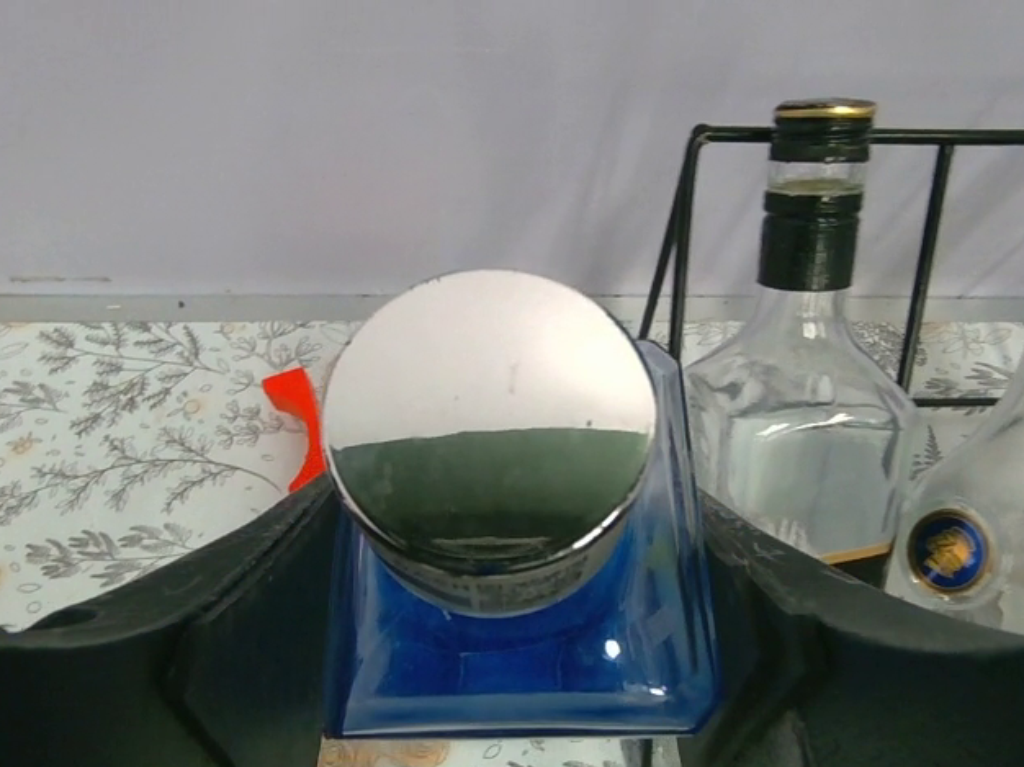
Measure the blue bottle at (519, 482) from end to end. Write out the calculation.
Physical size ≈ 6.7 cm
Endpoints: (518, 273), (522, 734)
Size in the image = √((522 − 518)² + (734 − 273)²) = 461 px
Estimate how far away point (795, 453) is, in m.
0.23
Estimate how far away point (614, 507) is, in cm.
8.5
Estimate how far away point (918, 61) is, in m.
0.30
